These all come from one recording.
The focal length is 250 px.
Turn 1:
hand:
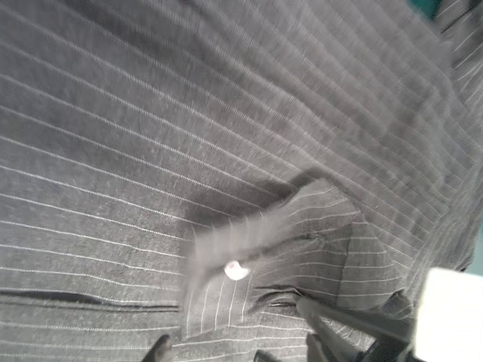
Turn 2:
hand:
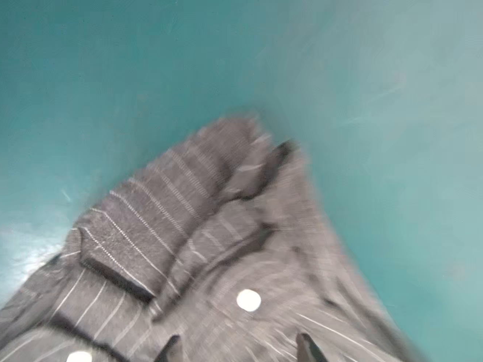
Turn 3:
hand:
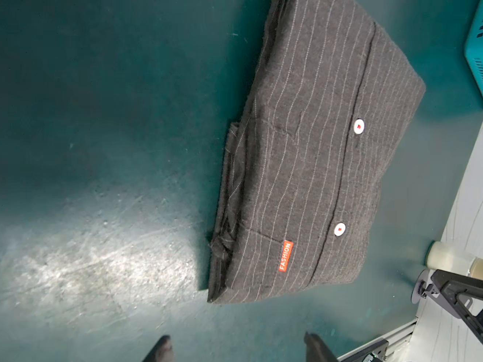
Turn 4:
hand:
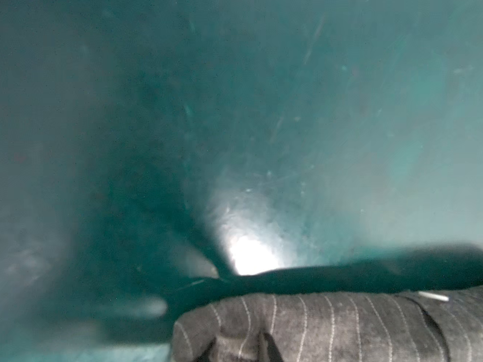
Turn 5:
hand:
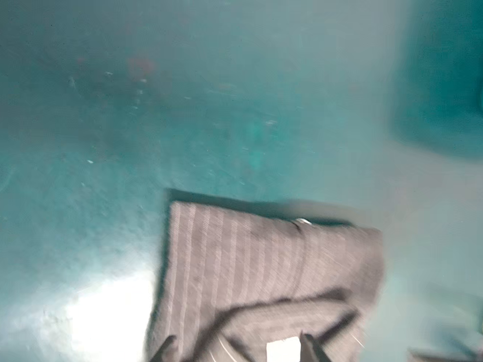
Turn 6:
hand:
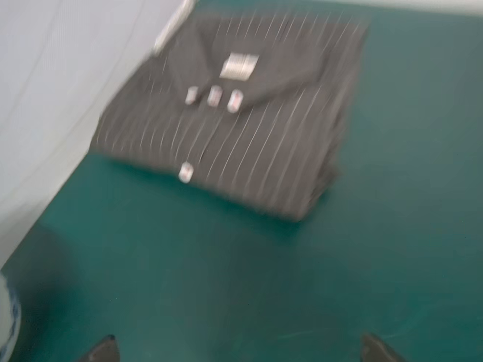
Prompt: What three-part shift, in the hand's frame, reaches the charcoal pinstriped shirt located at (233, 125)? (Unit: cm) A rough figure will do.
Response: 0 cm to the left, 5 cm up and 17 cm forward to reach the charcoal pinstriped shirt located at (233, 125).

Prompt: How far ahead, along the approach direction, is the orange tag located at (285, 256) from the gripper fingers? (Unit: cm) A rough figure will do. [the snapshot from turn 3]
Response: 10 cm ahead.

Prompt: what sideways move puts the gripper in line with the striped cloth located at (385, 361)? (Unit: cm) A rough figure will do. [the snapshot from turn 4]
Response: Something like 6 cm to the right.

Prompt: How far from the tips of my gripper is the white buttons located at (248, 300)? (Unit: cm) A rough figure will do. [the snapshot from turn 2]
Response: About 6 cm from the white buttons located at (248, 300).

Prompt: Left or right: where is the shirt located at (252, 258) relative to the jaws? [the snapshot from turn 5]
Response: My answer: right.

